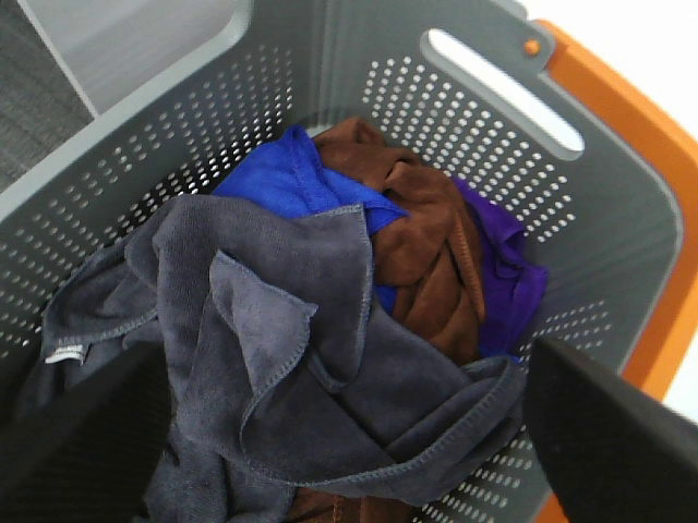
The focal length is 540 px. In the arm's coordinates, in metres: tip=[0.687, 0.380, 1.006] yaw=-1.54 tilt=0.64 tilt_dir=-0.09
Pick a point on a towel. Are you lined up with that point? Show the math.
Towel: pixel (296, 360)
Where the gripper would land, going straight down: (308, 385)
Gap right in the image ≈ -0.009 m
Gap up in the image ≈ 0.011 m
Image right, in the arm's axes = (cos(yaw), sin(yaw)) = (cos(-1.54), sin(-1.54)) = (0.031, -1.000)
Image up, in the arm's axes = (-sin(yaw), cos(yaw)) = (1.000, 0.031)
Move = gap right * image right + gap up * image up = -0.009 * (0.031, -1.000) + 0.011 * (1.000, 0.031) = (0.011, 0.009) m
New position = tip + move = (0.687, 0.380) + (0.011, 0.009) = (0.698, 0.389) m
Distance to move = sqrt(0.011^2 + 0.009^2) = 0.014 m
Lined up (within 0.02 m)? 0.014 < 0.02, so yes
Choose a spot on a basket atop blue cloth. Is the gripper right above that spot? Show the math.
Basket atop blue cloth: pixel (284, 180)
Where the gripper would land, going straight down: (308, 385)
Gap right in the image ≈ -0.019 m
Gap up in the image ≈ 0.131 m
Image right, in the arm's axes = (cos(yaw), sin(yaw)) = (cos(-1.54), sin(-1.54)) = (0.031, -1.000)
Image up, in the arm's axes = (-sin(yaw), cos(yaw)) = (1.000, 0.031)
Move = gap right * image right + gap up * image up = -0.019 * (0.031, -1.000) + 0.131 * (1.000, 0.031) = (0.130, 0.023) m
New position = tip + move = (0.687, 0.380) + (0.130, 0.023) = (0.817, 0.403) m
Distance to move = sqrt(0.130^2 + 0.023^2) = 0.132 m
Lined up (within 0.02 m)? 0.132 >= 0.02, so no
